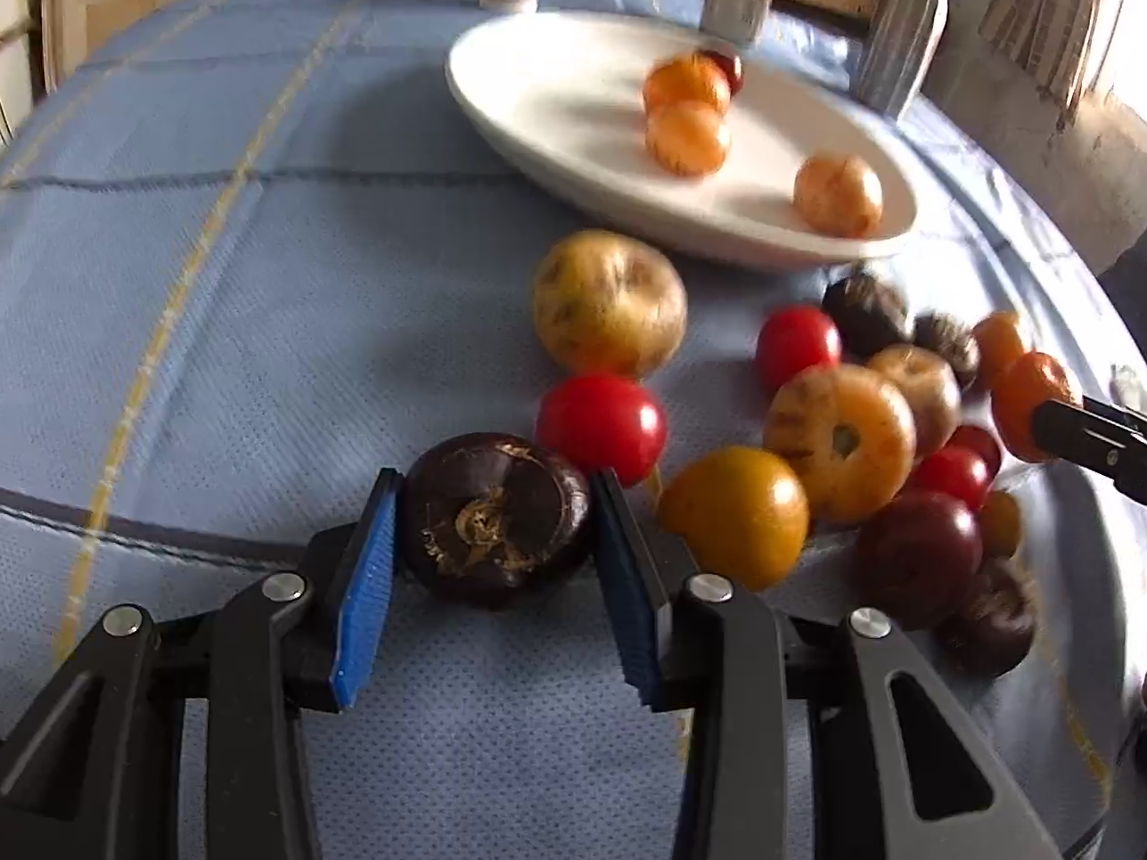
Q: Suppose a light puff of air blows the dark purple fruit at pixel (495, 511) slightly toward the camera's left. Do the dark purple fruit at pixel (495, 511) and the small orange fruit at pixel (688, 77) end up closer together or further apart? Return JSON.
A: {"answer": "further apart"}
Q: If a scanner read the photo column by column starting from the right, which would it reach first: the small orange fruit at pixel (688, 77) or the dark purple fruit at pixel (495, 511)? Return JSON.
A: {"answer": "the small orange fruit"}
Q: First claim: the dark purple fruit at pixel (495, 511) is closer to the camera than the small orange fruit at pixel (688, 77). Second claim: the small orange fruit at pixel (688, 77) is closer to the camera than the dark purple fruit at pixel (495, 511). Which should be accepted, the second claim or the first claim? Return JSON.
A: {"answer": "the first claim"}
